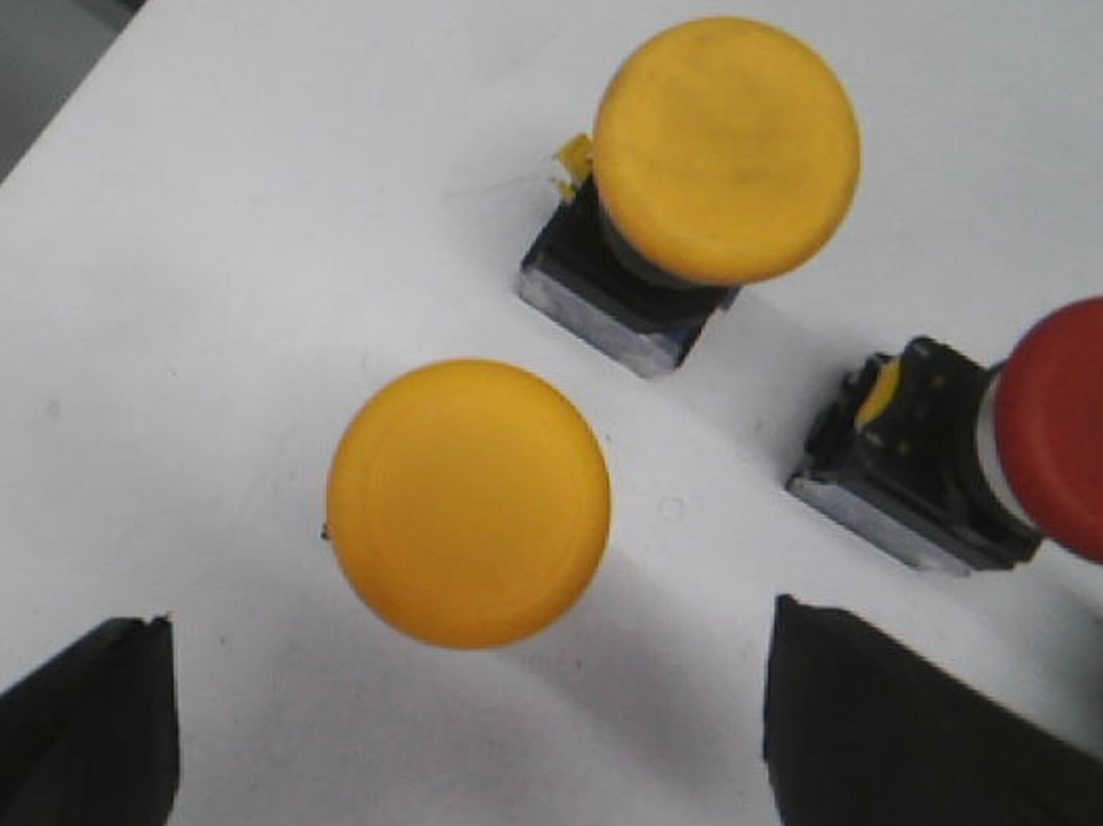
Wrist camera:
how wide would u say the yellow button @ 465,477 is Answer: Maybe 0.037 m.
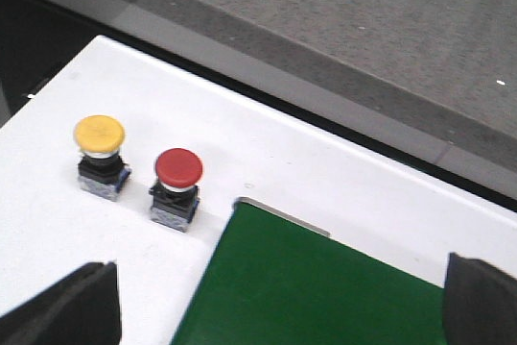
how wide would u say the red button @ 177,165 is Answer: Maybe 0.036 m.
